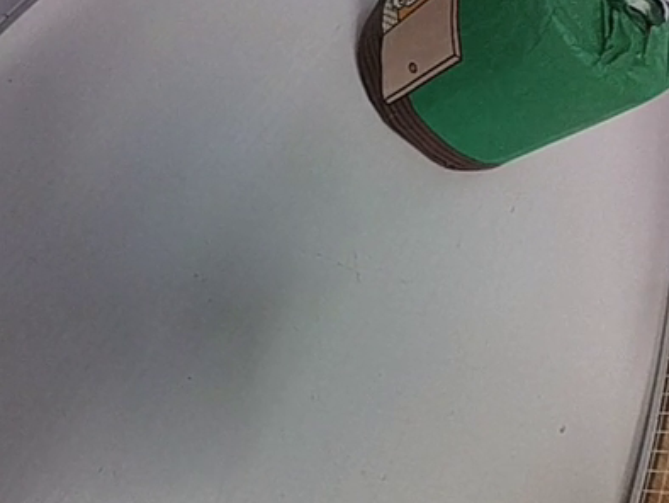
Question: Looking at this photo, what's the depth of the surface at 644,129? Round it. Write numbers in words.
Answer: forty centimetres

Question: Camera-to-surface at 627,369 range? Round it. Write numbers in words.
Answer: thirty-three centimetres

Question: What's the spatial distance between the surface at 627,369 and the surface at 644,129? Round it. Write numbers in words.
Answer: nineteen centimetres

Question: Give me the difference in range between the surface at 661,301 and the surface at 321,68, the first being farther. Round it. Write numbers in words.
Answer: eight centimetres

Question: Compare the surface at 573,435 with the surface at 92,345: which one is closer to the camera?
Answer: the surface at 92,345

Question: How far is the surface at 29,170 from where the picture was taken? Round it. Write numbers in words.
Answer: twenty-one centimetres

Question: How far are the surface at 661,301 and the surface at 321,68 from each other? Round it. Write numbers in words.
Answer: twenty-eight centimetres

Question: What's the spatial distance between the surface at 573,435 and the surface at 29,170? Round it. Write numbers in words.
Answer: thirty centimetres

